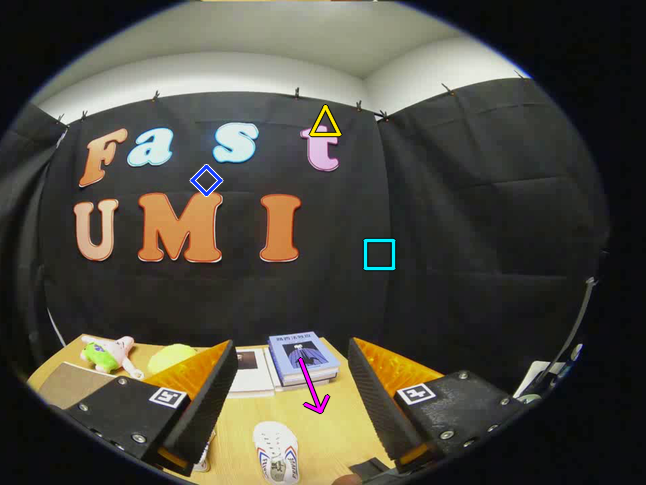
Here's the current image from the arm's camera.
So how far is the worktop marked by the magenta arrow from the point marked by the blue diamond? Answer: ~0.988 m.
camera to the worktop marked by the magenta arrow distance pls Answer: ~0.380 m.
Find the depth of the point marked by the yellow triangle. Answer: ~1.005 m.
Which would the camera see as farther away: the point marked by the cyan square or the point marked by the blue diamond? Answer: The point marked by the cyan square.
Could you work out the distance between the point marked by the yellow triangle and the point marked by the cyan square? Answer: ~0.843 m.
